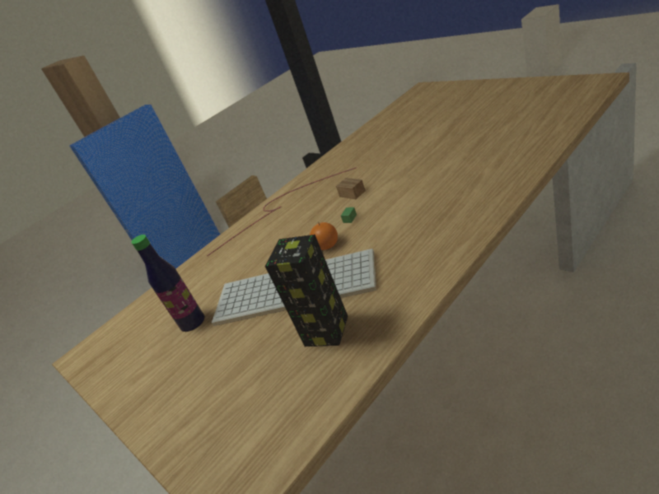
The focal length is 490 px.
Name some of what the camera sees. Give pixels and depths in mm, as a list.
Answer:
- bottle [169,286]: 1001 mm
- block [350,188]: 1287 mm
- box [307,291]: 819 mm

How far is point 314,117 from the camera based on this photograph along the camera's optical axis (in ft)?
8.231

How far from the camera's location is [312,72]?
7.792 ft

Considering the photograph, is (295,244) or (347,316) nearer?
(295,244)

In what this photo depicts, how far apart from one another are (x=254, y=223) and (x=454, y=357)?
102.1cm

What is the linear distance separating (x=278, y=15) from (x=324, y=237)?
1.543 metres

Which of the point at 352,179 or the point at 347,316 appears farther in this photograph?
the point at 352,179

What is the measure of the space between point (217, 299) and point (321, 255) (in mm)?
381

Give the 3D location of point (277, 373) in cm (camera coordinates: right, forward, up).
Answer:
(-9.4, 88.0, -22.6)

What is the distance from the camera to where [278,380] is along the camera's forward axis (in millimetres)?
864

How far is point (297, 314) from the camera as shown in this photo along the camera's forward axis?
860mm

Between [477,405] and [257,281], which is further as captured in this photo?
[477,405]

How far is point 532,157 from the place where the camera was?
119.4 centimetres

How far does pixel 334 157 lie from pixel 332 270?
61.8 cm

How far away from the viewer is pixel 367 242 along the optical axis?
3.686 feet

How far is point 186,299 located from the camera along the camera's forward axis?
1035mm

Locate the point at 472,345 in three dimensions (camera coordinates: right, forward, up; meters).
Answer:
(0.565, 1.945, -0.389)

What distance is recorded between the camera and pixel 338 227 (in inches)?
47.89
